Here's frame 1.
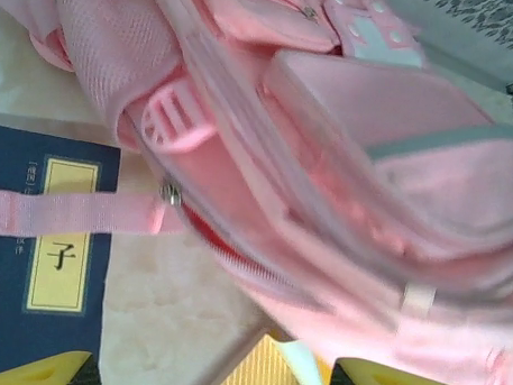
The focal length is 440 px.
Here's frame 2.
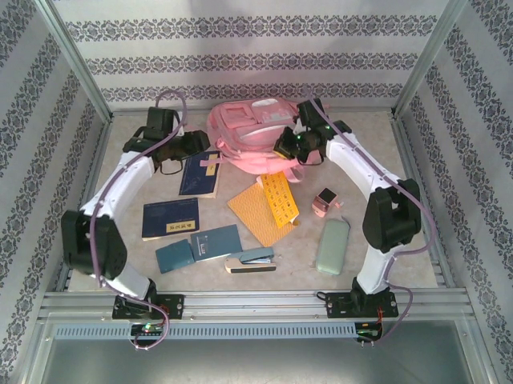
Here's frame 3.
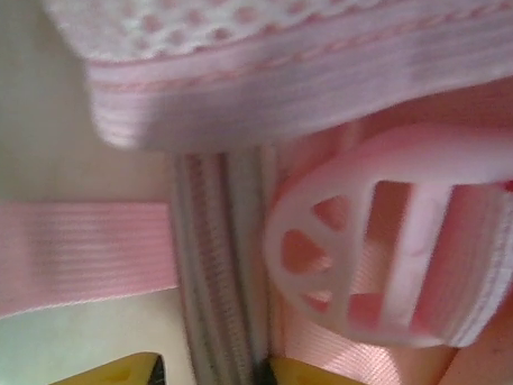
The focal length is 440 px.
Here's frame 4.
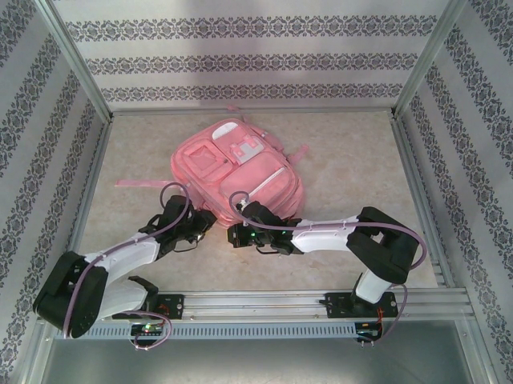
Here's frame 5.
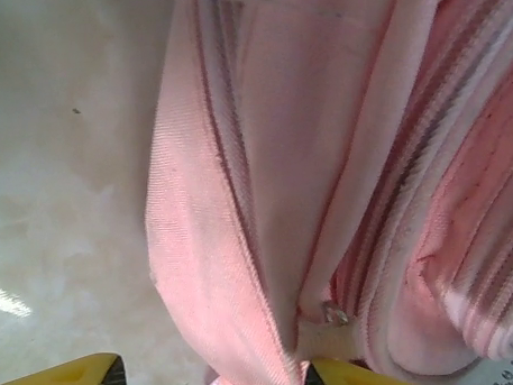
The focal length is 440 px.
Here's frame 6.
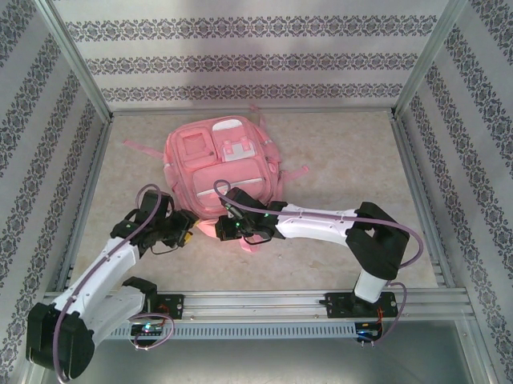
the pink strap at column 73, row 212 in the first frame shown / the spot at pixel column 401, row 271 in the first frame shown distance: 18.8 cm.
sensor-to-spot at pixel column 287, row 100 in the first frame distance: 22.7 cm.
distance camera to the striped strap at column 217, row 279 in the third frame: 8.5 cm.
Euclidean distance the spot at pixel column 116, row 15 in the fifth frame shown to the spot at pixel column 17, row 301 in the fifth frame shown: 10.0 cm.
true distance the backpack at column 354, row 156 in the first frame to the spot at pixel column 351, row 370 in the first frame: 14.2 cm.
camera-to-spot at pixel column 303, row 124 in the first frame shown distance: 22.4 cm.
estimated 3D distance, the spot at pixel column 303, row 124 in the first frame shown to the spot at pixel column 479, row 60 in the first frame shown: 60.8 cm.
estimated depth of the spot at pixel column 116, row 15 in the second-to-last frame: 12.8 cm.
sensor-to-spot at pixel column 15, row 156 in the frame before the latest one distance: 12.4 cm.
